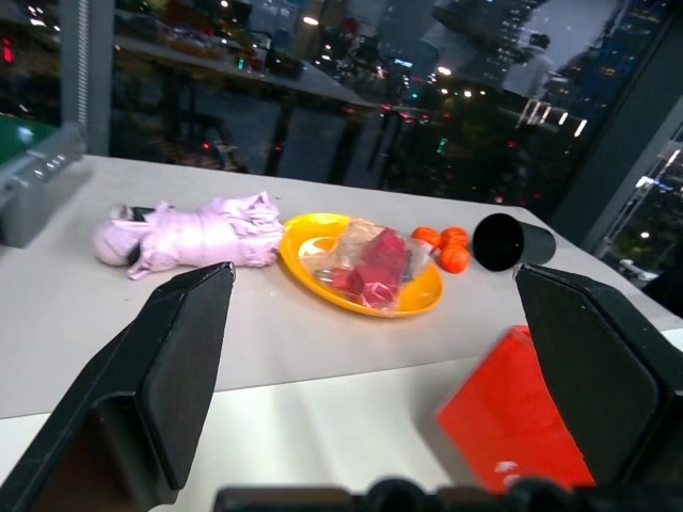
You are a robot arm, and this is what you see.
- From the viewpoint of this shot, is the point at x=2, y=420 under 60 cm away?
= Yes
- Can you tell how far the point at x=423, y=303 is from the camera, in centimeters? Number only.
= 44.7
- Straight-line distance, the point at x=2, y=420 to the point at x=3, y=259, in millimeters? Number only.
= 161
